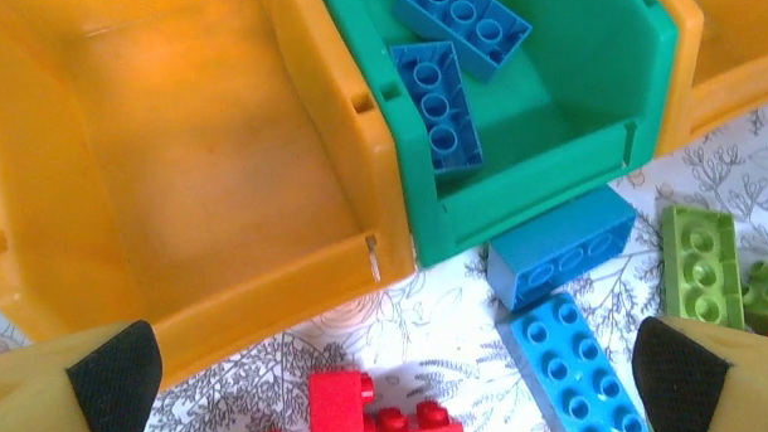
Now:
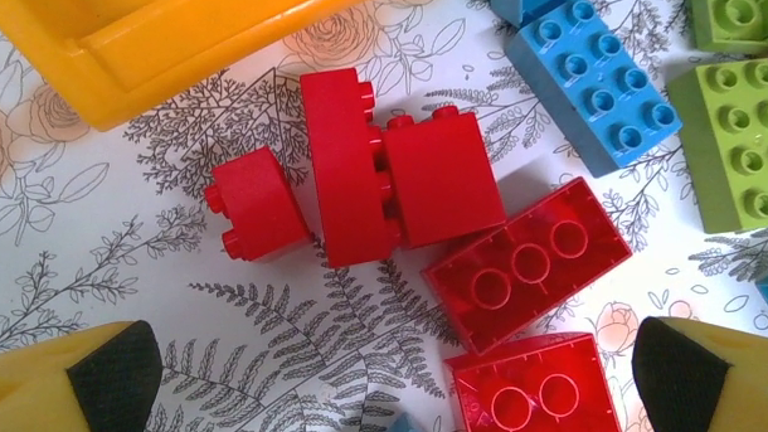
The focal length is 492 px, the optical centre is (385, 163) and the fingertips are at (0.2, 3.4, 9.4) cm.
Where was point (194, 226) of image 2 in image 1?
out of view
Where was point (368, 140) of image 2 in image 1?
out of view
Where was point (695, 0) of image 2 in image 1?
[669, 285]
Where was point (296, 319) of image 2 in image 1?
out of view
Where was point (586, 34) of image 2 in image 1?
[569, 333]
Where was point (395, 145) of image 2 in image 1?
out of view
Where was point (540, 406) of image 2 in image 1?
out of view
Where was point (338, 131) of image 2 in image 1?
[338, 431]
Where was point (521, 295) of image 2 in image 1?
out of view
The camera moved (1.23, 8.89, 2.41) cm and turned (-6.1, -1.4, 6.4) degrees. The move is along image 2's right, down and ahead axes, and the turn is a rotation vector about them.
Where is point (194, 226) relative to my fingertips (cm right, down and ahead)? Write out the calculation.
Match in image 1: out of view, so can't triangulate
Depth ≈ 17.9 cm
Right of the camera = (x − centre x) × depth ÷ focal length = (194 − 385) × 17.9 ÷ 492 = -6.9 cm
Down from the camera = (y − centre y) × depth ÷ focal length = (226 − 163) × 17.9 ÷ 492 = 2.3 cm
Offset = (right, down, depth) − fingertips = (-6.9, 2.3, 17.9) − (0.2, 3.4, 9.4) = (-7.1, -1.1, 8.5) cm
Between the fingers? no
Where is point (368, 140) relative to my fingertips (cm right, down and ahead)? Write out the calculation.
Match in image 1: out of view, so can't triangulate
Depth ≈ 15.8 cm
Right of the camera = (x − centre x) × depth ÷ focal length = (368 − 385) × 15.8 ÷ 492 = -0.5 cm
Down from the camera = (y − centre y) × depth ÷ focal length = (140 − 163) × 15.8 ÷ 492 = -0.7 cm
Offset = (right, down, depth) − fingertips = (-0.5, -0.7, 15.8) − (0.2, 3.4, 9.4) = (-0.7, -4.1, 6.4) cm
Between the fingers? no
